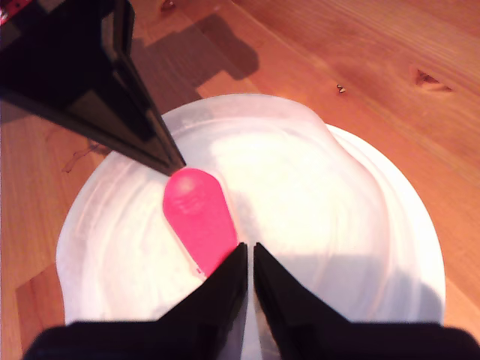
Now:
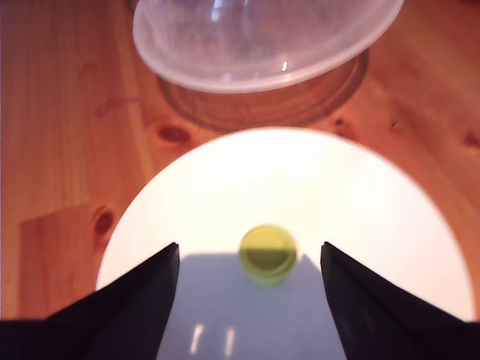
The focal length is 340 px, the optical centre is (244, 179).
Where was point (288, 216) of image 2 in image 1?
[252, 210]
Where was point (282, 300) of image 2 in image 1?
hidden
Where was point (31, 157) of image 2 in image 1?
[16, 227]
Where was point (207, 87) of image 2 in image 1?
hidden
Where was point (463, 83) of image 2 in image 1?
[402, 25]
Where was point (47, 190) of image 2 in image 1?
[34, 253]
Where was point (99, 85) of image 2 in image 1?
[64, 144]
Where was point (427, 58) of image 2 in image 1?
[361, 14]
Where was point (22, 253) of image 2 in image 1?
[21, 316]
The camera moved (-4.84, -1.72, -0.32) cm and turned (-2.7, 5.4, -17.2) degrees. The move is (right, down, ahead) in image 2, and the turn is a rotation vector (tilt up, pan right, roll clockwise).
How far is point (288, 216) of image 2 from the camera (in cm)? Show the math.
Match in image 1: (252, 210)
Lens distortion: small
Without the rotation = (252, 210) rotated by (2.7, -5.4, 17.2) degrees = (213, 190)
Shift in x = 213 - 288 = -75 px
Pixels from centre = 213 - 244 = -31 px
Depth = (focal length * move right - pixels from centre * move ahead) / shift = (340 * (-4.84) - (-31) * (-0.32)) / (-75) = (-1645.6 - 9.92) / (-75) = -1655.52 / (-75) = 22.1 cm
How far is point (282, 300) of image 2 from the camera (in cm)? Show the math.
Match in image 1: hidden, so can't triangulate
Estimated depth ≈ 19.5 cm
